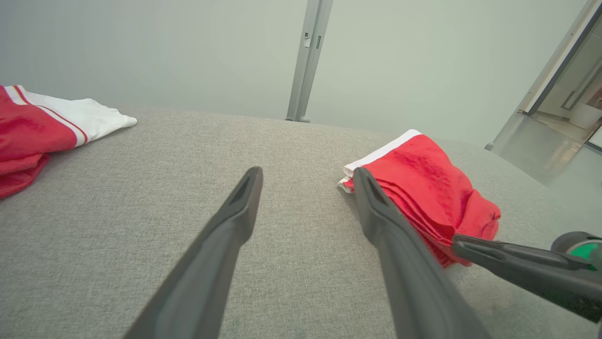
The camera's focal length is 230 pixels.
The depth of the surface at (451, 58) is 31.9 inches.
The real-world distance between the surface at (284, 74) and the surface at (451, 58) is approximately 23.9 inches.
Along the camera's viewing axis, the surface at (155, 98) is 26.2 inches out.
